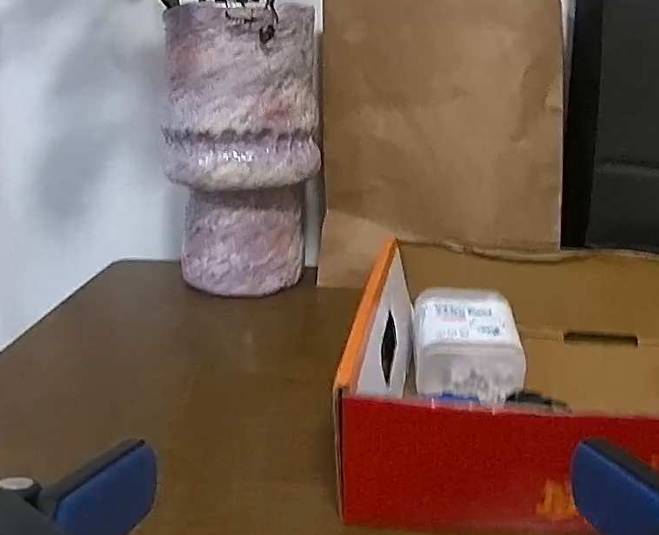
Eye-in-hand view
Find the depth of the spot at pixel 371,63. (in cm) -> 53.0 cm
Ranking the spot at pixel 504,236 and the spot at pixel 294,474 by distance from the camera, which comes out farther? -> The spot at pixel 504,236
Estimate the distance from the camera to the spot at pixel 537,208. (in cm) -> 52.0 cm
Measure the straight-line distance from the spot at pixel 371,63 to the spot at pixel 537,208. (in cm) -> 18.4 cm
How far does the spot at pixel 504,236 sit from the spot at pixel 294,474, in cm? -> 29.7 cm
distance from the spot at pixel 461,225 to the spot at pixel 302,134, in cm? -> 15.0 cm
